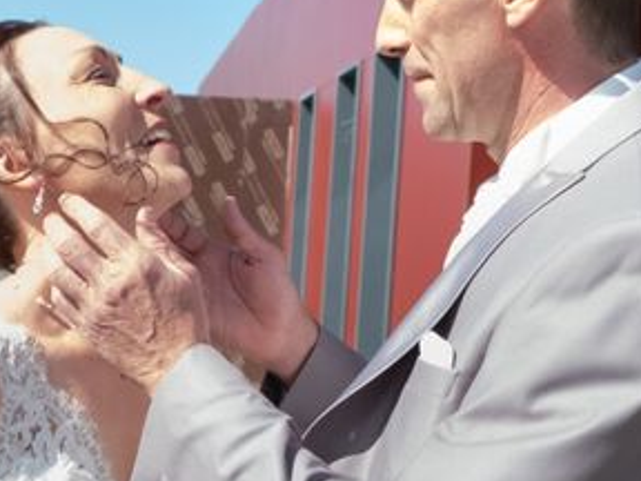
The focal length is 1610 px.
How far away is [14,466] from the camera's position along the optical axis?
7.53ft

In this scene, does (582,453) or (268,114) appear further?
(268,114)

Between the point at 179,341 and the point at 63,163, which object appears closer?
the point at 179,341

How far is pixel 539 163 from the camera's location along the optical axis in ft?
5.80

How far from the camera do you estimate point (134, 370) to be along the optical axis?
1657 mm

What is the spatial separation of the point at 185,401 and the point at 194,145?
1120cm

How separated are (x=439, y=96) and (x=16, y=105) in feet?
3.00

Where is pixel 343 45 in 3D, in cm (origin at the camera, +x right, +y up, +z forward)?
(16, 137, 1149)

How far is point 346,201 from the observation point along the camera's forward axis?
38.5ft

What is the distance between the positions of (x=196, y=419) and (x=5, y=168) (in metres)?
1.10

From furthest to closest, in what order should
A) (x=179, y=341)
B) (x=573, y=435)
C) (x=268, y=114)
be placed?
1. (x=268, y=114)
2. (x=179, y=341)
3. (x=573, y=435)

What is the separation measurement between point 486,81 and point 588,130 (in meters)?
0.18

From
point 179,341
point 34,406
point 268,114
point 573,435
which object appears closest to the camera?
point 573,435

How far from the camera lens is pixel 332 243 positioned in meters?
12.0

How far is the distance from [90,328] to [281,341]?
0.51m

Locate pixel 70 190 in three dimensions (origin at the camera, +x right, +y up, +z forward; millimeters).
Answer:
(-389, 78, 2486)

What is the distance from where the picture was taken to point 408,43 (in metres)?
1.85

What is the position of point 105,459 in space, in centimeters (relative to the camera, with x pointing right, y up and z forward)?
(-33, -34, 244)

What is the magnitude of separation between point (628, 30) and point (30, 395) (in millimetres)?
1044

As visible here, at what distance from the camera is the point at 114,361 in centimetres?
170

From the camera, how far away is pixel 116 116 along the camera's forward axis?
2475 mm

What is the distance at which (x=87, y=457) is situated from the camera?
2.41 m

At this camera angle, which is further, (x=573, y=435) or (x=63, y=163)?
(x=63, y=163)
